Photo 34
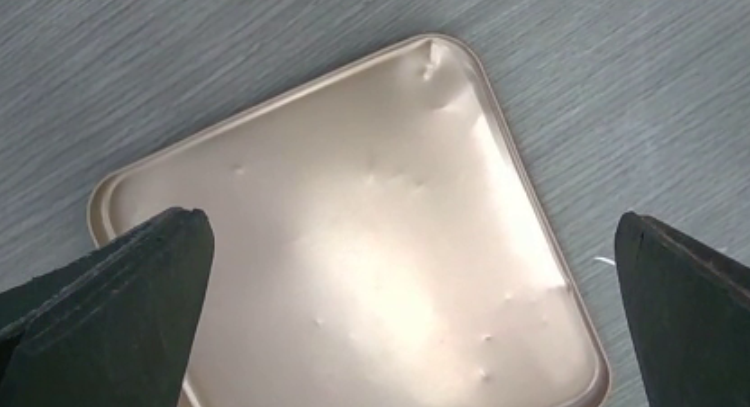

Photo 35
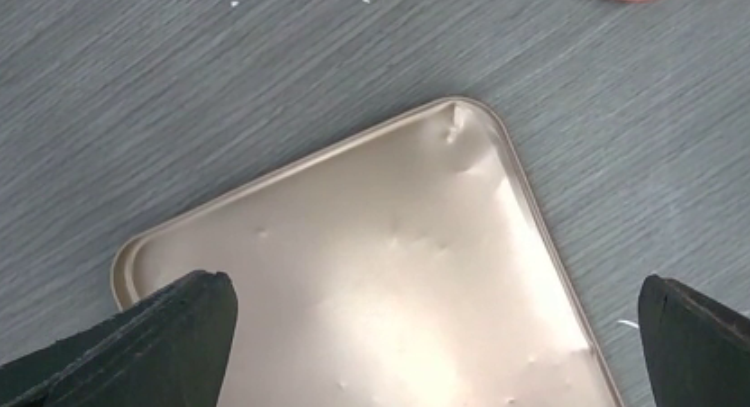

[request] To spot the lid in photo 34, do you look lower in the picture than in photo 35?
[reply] No.
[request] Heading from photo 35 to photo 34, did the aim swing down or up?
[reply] Down.
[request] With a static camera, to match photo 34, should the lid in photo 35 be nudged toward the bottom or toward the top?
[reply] Toward the top.
